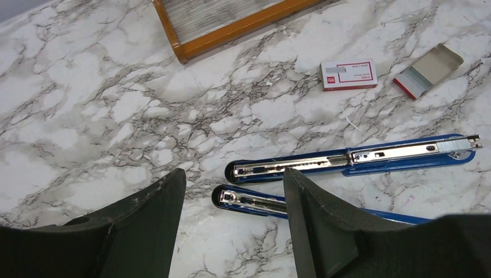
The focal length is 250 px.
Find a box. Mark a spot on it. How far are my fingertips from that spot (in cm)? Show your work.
Where the fingertips would meet: at (235, 173), depth ~ 14.9 cm
Box: at (348, 75), depth ~ 32.5 cm
Forward = object depth - fingertip depth = 32.5 - 14.9 = 17.6 cm
Right of the fingertips ~ 13.9 cm
Down from the fingertips ~ -10.6 cm
Distance = sqrt(forward**2 + right**2 + down**2) = sqrt(17.6**2 + 13.9**2 + (-10.6)**2) = 24.8 cm
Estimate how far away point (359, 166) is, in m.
0.28
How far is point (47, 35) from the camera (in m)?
0.41
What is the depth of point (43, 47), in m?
0.41
